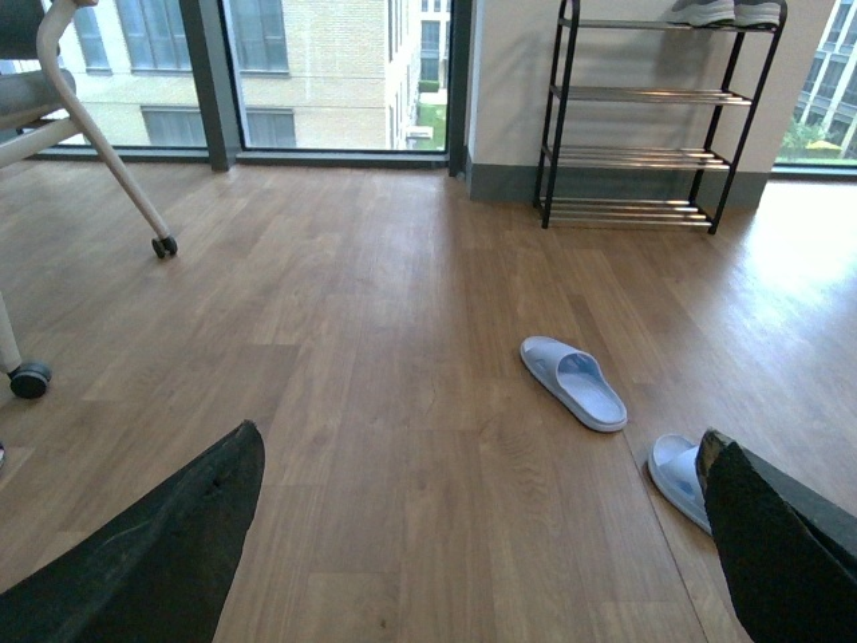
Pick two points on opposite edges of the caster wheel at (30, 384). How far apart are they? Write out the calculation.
True span ≈ 5.8 cm
Opposite edges: (30, 363), (30, 398)
Span in pixels = 398 − 363 = 35 px
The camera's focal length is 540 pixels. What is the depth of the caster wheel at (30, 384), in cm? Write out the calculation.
Distance = focal length × true span / span in pixels = 540 × 5.8 / 35 = 89.5 cm
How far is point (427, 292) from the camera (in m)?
1.198
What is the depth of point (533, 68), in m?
1.454
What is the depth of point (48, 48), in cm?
93.6
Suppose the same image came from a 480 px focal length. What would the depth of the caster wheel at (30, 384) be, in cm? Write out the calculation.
Distance = focal length × true span / span in pixels = 480 × 5.8 / 35 = 79.5 cm
